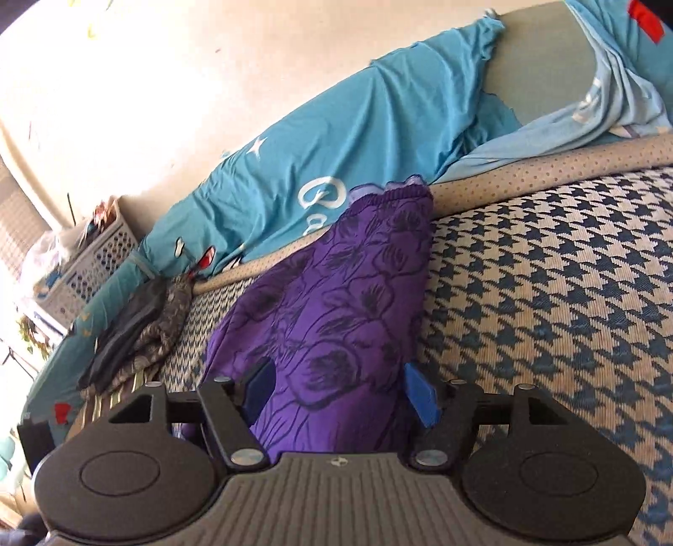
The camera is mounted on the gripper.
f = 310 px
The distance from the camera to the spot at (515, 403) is 7.4 centimetres.
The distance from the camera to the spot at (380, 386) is 15.5 centimetres.
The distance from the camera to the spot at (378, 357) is 16.5 centimetres.
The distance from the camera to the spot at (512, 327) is 17.3 centimetres.
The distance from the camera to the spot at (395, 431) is 14.6 centimetres.
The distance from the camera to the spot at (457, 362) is 18.5 centimetres.
